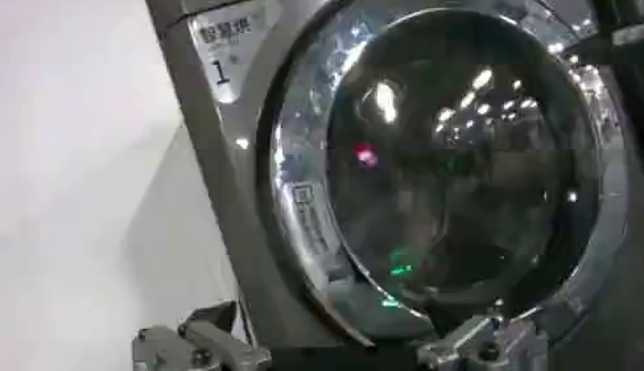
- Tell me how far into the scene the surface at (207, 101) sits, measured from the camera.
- 0.593 m
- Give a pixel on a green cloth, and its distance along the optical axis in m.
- green cloth not visible
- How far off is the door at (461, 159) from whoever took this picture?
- 0.665 m
